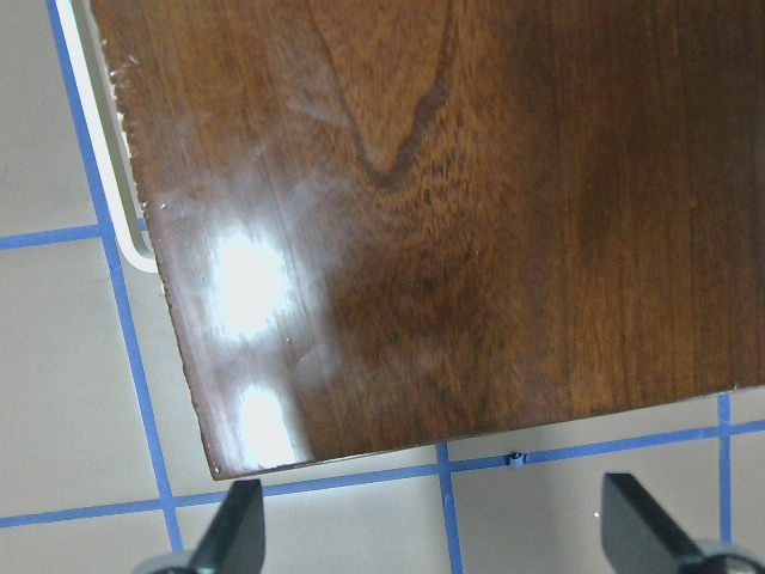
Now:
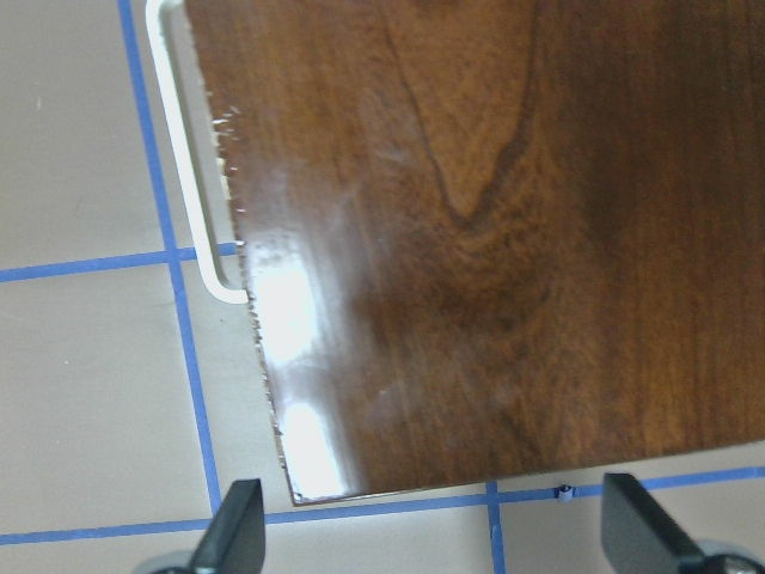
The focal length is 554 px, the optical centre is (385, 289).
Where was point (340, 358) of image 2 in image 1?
[256, 324]
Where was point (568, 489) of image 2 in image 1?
[518, 456]
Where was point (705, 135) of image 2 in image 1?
[629, 84]
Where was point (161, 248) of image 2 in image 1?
[94, 221]
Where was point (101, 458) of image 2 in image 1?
[40, 441]
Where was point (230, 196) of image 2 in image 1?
[131, 154]
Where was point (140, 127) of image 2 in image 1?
[65, 92]
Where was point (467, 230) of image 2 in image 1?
[386, 186]
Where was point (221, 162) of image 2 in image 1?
[120, 116]
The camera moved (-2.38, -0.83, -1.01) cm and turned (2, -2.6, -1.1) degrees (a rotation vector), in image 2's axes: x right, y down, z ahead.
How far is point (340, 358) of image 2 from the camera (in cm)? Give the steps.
Match in image 1: (256, 324)
Lens distortion: small
Corrected for the turn = (256, 324) rotated by (-2, 2.6, 1.1) degrees = (281, 341)
Parallax in x = 281 - 340 = -59 px
Pixels from centre = 281 - 385 = -104 px
Depth = (focal length * move right - pixels from centre * move ahead) / parallax = (554 * (-2.38) - (-104) * (-1.01)) / (-59) = (-1318.52 - 105.04) / (-59) = -1423.56 / (-59) = 24.1 cm
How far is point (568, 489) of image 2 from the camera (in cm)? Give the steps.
Match in image 1: (518, 456)
Lens distortion: small
Corrected for the turn = (518, 456) rotated by (-2, 2.6, 1.1) degrees = (543, 482)
Parallax in x = 543 - 568 = -25 px
Pixels from centre = 543 - 385 = 158 px
Depth = (focal length * move right - pixels from centre * move ahead) / parallax = (554 * (-2.38) - 158 * (-1.01)) / (-25) = (-1318.52 - (-159.58)) / (-25) = -1158.94 / (-25) = 46.4 cm
